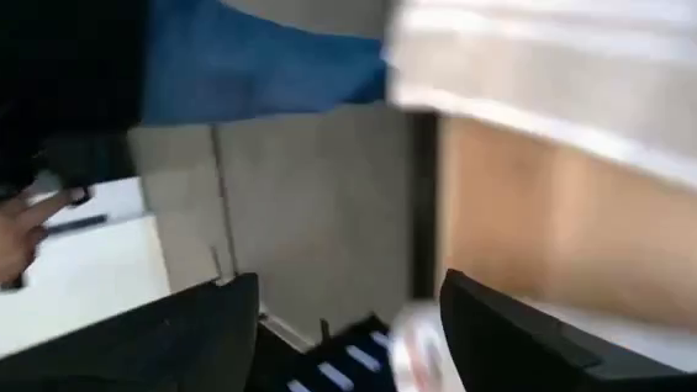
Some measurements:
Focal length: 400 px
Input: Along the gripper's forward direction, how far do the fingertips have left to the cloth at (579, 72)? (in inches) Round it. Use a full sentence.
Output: Depth-wise, along the approach, the cloth at (579, 72) lies in front of the fingers by 2 in.
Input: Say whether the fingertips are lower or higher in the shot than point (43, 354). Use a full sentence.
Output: The fingertips are higher in the shot.
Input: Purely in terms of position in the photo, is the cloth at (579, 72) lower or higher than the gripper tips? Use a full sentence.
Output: The cloth at (579, 72) is higher in the photo.
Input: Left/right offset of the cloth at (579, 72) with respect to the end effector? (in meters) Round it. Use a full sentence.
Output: In the left-right direction, the cloth at (579, 72) is displaced from the claw by 0.08 m right.
